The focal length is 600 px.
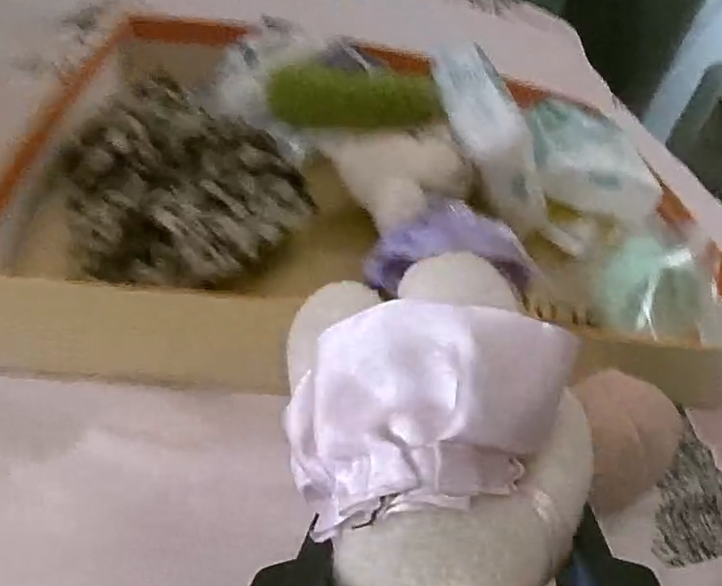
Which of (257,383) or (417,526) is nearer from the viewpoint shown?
(417,526)

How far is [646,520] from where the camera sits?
0.521 feet

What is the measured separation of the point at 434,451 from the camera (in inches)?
3.43

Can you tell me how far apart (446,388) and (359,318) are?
0.020 meters

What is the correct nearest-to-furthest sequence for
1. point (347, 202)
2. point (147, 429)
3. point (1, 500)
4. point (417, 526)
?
point (417, 526) < point (1, 500) < point (147, 429) < point (347, 202)

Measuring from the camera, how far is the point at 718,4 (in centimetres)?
189.5

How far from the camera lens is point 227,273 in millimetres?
175

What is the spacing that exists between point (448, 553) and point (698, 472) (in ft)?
0.481

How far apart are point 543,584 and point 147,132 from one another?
0.177 meters

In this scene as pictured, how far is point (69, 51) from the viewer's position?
323 millimetres

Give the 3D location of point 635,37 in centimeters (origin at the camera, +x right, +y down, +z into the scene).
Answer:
(107.3, -109.0, 209.3)

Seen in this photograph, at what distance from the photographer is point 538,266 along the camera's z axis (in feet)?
0.789

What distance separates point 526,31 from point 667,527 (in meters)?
0.609

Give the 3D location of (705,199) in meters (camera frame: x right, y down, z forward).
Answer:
(0.260, -0.079, 0.398)

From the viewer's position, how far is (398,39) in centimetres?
46.8

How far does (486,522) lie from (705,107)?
1777 millimetres

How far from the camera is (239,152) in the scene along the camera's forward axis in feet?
0.651

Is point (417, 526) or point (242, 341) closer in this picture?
point (417, 526)

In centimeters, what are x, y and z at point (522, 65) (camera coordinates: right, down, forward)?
(14.3, -21.7, 51.3)

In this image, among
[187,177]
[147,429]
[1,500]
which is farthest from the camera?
[187,177]

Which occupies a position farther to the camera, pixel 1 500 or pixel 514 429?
pixel 1 500

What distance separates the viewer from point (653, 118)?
2.304 metres

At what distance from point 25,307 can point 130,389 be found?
3.8 cm
